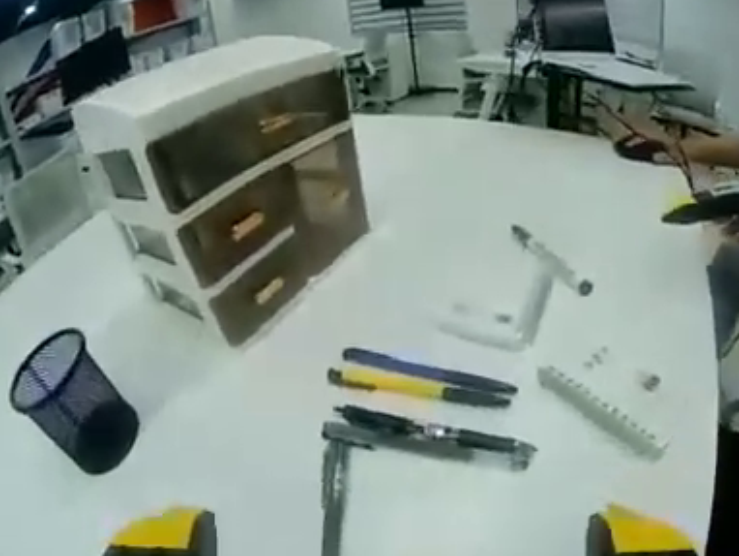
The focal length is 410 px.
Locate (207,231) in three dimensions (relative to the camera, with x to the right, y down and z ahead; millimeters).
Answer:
(-126, -38, 301)

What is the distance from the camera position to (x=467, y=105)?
244.5 cm

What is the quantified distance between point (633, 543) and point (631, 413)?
7.91 inches

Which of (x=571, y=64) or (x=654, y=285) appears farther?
(x=571, y=64)

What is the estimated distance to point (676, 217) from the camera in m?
0.328

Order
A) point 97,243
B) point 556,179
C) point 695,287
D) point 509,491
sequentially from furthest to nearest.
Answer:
point 97,243 → point 556,179 → point 695,287 → point 509,491

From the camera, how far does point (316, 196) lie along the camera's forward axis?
0.398 meters

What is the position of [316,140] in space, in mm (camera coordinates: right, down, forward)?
(-52, -133, 378)

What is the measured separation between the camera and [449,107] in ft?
13.617

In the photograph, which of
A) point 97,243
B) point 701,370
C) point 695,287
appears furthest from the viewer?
point 97,243

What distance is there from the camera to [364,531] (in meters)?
0.212

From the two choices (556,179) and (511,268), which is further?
(556,179)

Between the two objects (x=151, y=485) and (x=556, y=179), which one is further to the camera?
(x=556, y=179)

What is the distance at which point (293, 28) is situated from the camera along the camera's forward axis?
5043 millimetres

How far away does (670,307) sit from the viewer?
12.44 inches

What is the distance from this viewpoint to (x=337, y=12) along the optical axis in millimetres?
4689

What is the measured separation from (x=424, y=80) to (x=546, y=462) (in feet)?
17.481

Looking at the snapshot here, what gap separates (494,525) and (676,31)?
489.0 cm

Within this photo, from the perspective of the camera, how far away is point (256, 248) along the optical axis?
1.140 feet

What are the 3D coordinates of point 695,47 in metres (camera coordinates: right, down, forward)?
(3.274, -2.580, 2.727)

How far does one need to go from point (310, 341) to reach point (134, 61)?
550.2 centimetres

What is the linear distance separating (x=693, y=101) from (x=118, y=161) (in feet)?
16.063

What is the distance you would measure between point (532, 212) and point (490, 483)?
0.366 metres
